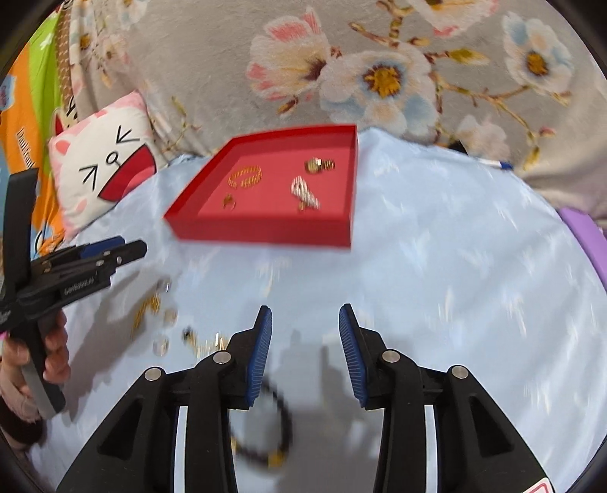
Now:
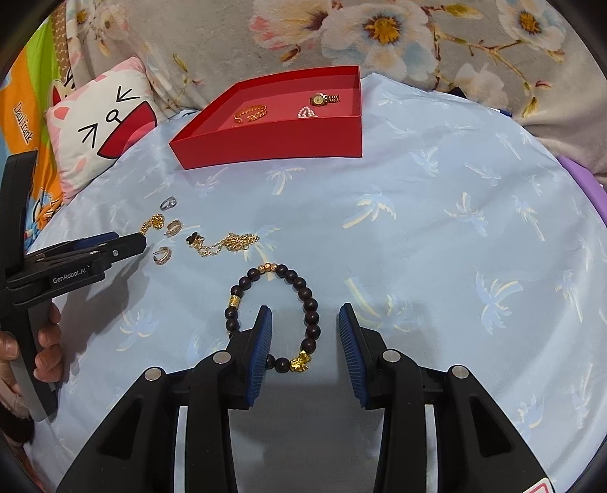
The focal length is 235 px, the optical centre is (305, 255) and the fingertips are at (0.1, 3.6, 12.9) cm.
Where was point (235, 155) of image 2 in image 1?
[227, 238]
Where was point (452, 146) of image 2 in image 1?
[446, 228]
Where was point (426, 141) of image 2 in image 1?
[420, 224]
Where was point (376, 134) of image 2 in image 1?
[369, 215]
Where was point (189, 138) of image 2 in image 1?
[181, 216]
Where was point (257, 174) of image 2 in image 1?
[247, 267]
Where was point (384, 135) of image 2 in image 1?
[377, 217]
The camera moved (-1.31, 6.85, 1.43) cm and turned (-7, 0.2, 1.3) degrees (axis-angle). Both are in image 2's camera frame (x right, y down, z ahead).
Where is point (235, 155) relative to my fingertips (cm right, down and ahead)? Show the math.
Same point in image 1: (227, 238)
Lens distortion: too large to triangulate
Depth by eye ≈ 25.5 cm
Right of the camera ≈ -8.3 cm
Down from the camera ≈ -11.9 cm
From the fingertips = (right, down, depth) − fingertips = (-8.3, -11.9, 25.5) − (0.1, 3.6, 12.9) = (-8.4, -15.5, 12.6) cm
Would the fingertips close on that exact spot? no
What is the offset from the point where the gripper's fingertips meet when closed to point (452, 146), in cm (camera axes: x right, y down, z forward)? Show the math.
Same point in image 1: (446, 228)
Lens distortion: too large to triangulate
Depth by eye ≈ 22.4 cm
Right of the camera ≈ 18.0 cm
Down from the camera ≈ -13.3 cm
From the fingertips = (right, down, depth) − fingertips = (18.0, -13.3, 22.4) − (0.1, 3.6, 12.9) = (17.9, -16.9, 9.5) cm
Would the fingertips close on that exact spot? no
